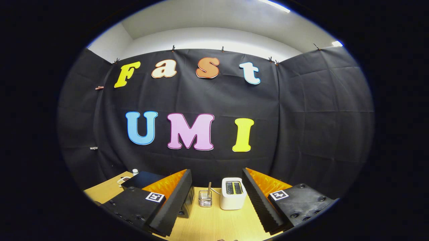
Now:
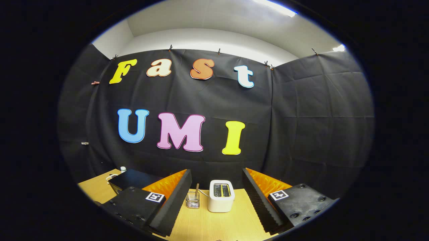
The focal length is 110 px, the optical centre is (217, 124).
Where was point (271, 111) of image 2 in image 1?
[279, 107]
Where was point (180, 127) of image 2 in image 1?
[190, 127]
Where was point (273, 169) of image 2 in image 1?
[283, 165]
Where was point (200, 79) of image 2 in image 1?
[206, 78]
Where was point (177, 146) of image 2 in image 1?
[187, 146]
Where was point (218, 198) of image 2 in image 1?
[230, 196]
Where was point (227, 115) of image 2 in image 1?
[235, 112]
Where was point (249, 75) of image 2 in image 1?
[255, 72]
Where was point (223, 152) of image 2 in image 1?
[233, 149]
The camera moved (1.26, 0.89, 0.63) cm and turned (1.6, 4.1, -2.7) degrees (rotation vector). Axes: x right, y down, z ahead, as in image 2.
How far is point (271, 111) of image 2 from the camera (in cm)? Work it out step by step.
Same point in image 1: (279, 107)
Lens distortion: too large to triangulate
Estimated depth ≈ 101.0 cm
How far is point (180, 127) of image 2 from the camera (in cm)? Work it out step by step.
Same point in image 1: (190, 127)
Lens distortion: small
Corrected for the turn = (190, 127) rotated by (-1.6, -4.1, 2.7) degrees = (181, 129)
Parallax in y = 129 - 127 = 2 px, too small to triangulate
Estimated depth ≈ 81.7 cm
